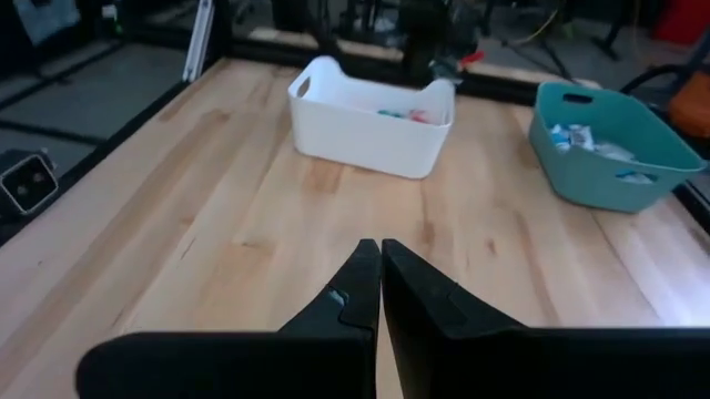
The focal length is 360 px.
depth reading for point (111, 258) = 32 centimeters
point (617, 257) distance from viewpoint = 38 centimeters
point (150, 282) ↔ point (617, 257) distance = 46 centimeters
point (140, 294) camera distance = 30 centimeters
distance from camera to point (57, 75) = 231 centimeters
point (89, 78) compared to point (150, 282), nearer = Point (150, 282)
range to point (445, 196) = 43 centimeters
